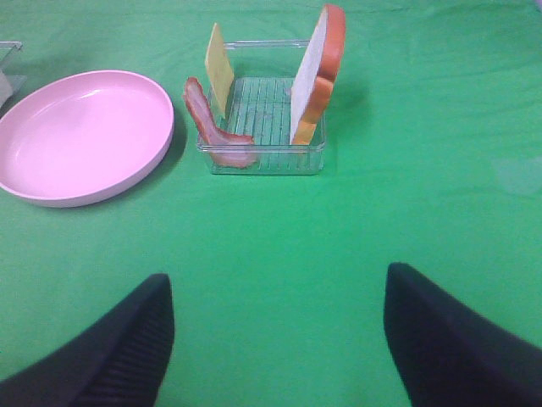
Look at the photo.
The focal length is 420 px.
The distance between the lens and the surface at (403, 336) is 4.2 inches.
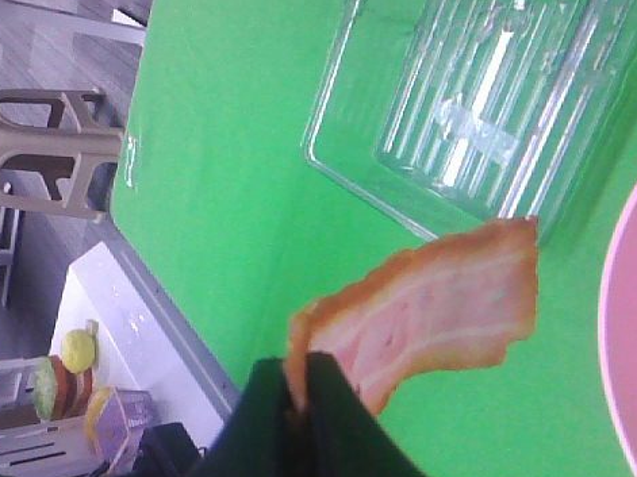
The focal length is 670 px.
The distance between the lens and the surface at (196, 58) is 22.3 inches.
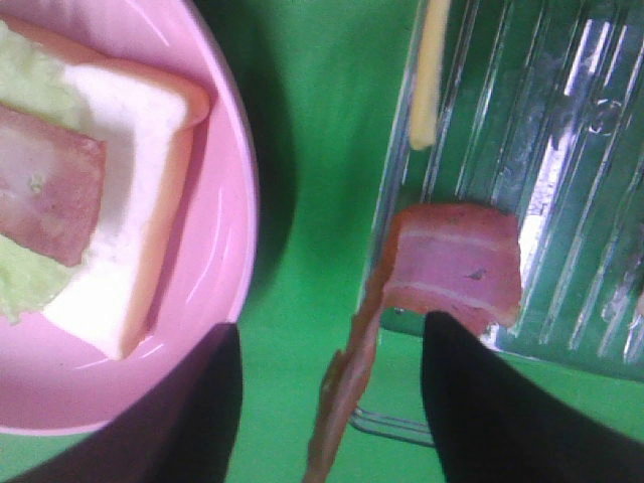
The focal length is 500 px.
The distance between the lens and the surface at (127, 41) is 6.7 inches.
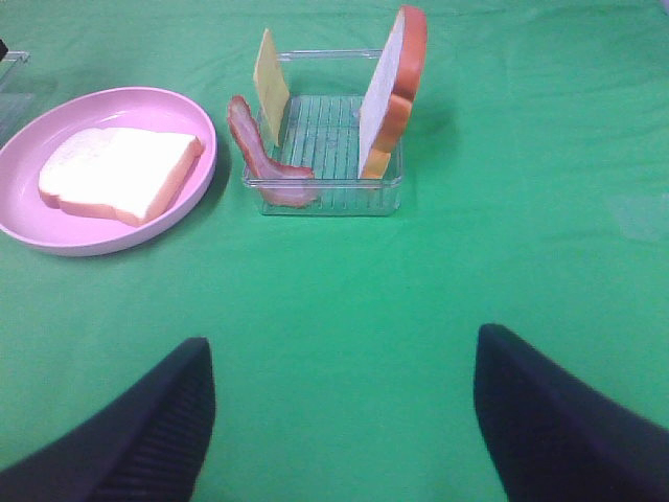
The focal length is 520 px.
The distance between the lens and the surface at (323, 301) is 16.0 inches.
